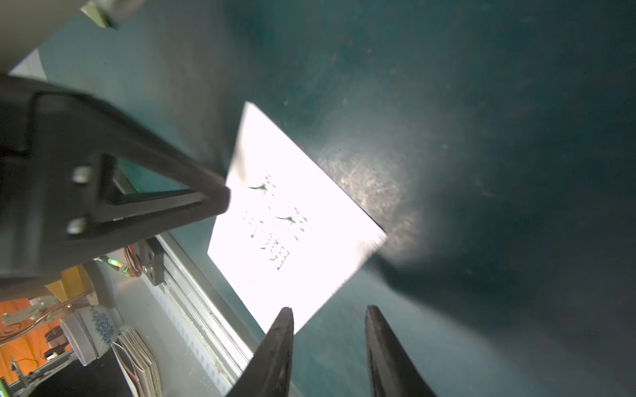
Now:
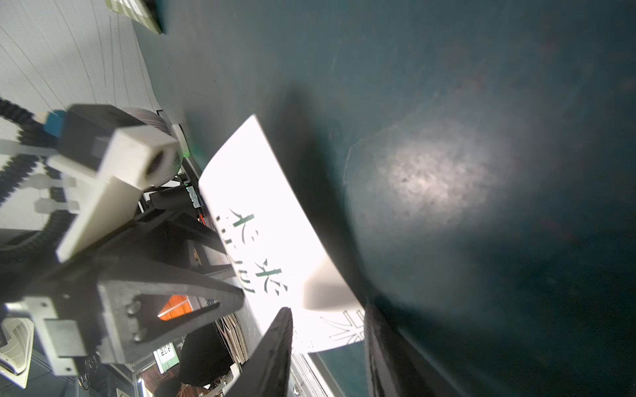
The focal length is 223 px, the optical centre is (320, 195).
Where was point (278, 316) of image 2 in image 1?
on the gripper
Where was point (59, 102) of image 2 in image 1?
out of view
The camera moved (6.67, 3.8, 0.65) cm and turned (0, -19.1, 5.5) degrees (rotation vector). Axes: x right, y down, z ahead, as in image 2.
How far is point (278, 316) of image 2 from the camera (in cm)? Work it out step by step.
Match in image 1: it moves with the camera, so can't triangulate
Estimated depth ≈ 9.0 cm
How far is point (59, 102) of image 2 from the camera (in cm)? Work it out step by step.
Match in image 1: out of view, so can't triangulate
Estimated depth ≈ 46.0 cm
